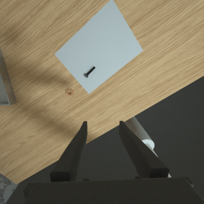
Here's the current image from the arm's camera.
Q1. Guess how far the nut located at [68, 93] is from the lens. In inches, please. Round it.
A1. Estimated at 17in.

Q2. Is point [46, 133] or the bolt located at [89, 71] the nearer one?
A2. It looks like the bolt located at [89, 71] is nearer.

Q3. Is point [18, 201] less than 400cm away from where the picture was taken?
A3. yes

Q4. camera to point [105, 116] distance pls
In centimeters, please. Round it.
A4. 48cm, roughly.

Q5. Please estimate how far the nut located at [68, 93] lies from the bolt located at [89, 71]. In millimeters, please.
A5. My estimate is 130mm.

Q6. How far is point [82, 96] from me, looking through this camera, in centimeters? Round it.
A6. Its depth is about 45cm.

